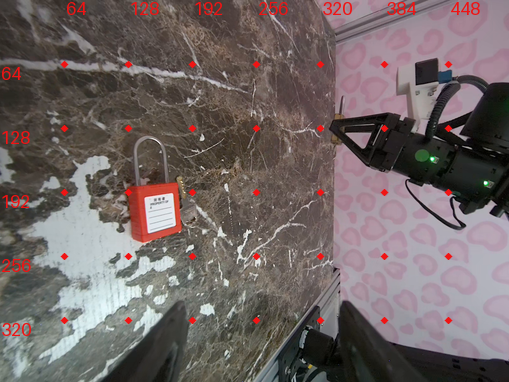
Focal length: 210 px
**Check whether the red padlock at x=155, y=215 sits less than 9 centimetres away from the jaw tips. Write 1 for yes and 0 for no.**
0

